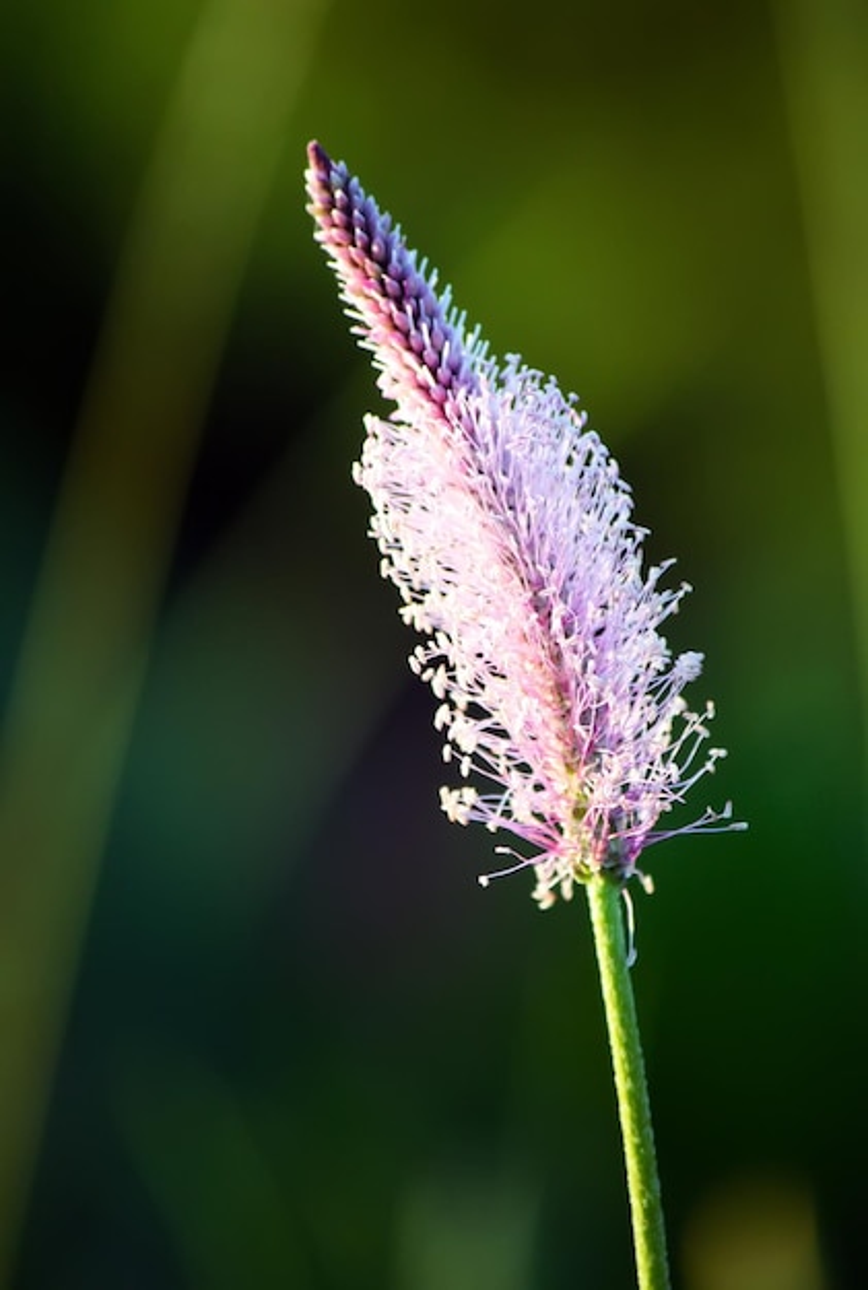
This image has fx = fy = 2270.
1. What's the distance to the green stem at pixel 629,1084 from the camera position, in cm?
16.0 centimetres
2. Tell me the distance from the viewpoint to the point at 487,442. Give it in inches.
6.7 inches
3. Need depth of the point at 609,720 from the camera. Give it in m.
0.173 metres
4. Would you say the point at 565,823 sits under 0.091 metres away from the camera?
no
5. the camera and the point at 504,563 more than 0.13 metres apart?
yes
